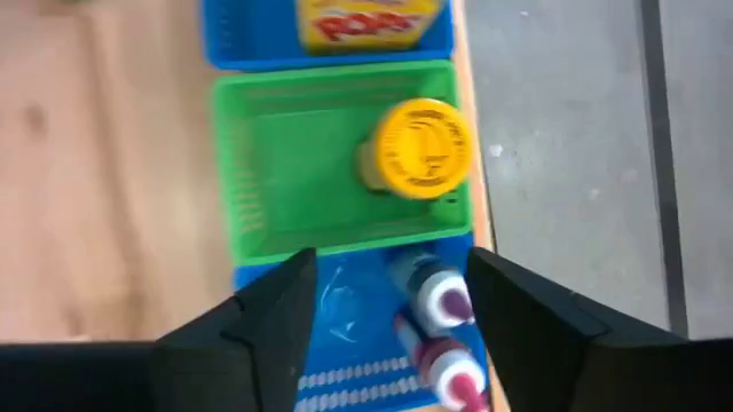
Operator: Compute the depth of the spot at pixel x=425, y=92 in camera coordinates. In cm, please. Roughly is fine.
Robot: Approximately 26 centimeters
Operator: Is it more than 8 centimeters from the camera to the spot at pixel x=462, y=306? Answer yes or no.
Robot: Yes
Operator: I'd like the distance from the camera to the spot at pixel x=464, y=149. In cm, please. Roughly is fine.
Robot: Approximately 18 centimeters
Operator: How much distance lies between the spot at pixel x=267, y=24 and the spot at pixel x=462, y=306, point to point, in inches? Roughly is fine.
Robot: Approximately 9 inches
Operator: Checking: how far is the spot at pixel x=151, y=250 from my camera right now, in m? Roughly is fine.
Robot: Approximately 0.27 meters
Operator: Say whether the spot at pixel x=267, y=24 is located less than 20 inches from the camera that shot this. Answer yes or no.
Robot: Yes
